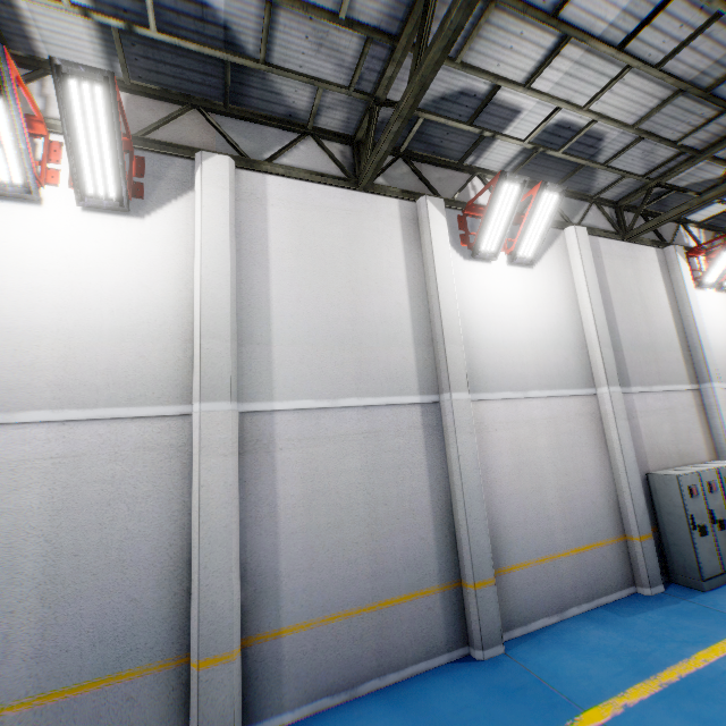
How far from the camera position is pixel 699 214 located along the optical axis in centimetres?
1091

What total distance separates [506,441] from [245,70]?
763 cm

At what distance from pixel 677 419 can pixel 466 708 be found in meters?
8.28

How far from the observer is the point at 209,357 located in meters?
5.01

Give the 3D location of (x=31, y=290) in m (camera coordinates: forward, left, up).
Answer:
(4.61, 4.21, 0.91)

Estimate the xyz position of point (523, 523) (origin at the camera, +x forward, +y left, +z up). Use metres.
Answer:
(6.63, -2.93, -2.93)

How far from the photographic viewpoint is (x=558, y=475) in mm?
7164

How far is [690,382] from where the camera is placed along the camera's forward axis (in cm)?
943

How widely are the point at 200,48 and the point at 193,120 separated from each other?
1.03 meters

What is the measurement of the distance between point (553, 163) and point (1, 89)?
9.45 metres

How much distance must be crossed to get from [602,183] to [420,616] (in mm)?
10394

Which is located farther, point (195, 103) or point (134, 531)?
point (195, 103)

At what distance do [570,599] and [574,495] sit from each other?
1.85 meters

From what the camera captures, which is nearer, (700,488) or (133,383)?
(133,383)

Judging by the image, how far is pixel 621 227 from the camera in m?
9.72

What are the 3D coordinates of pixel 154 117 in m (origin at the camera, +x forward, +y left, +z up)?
(5.71, 3.27, 3.86)

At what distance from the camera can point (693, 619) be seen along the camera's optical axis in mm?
6191

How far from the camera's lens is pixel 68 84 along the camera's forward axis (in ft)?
14.1

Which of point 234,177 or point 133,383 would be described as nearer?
point 133,383

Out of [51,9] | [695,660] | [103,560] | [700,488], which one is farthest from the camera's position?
[700,488]

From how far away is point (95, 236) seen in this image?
5.01 metres

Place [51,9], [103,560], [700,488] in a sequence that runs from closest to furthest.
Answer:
[103,560] → [51,9] → [700,488]

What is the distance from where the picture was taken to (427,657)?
5.49 metres
